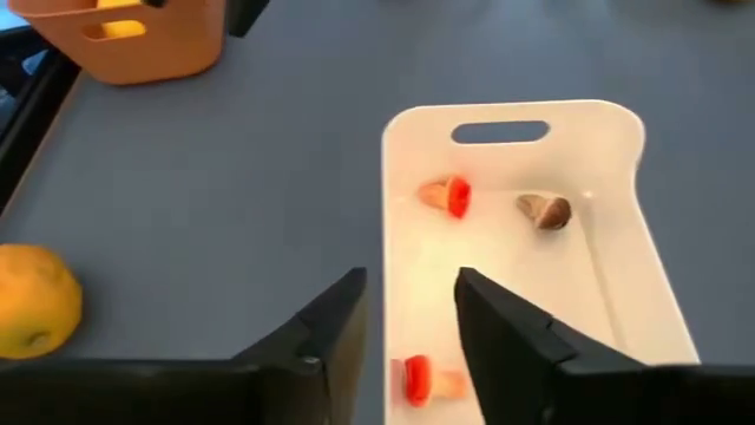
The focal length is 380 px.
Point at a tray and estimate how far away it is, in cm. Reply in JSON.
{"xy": [583, 269], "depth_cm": 24.2}
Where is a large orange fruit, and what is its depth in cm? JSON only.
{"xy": [40, 289], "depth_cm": 21.3}
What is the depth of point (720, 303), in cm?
23.0
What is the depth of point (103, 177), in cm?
30.3
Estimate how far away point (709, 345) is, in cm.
21.9
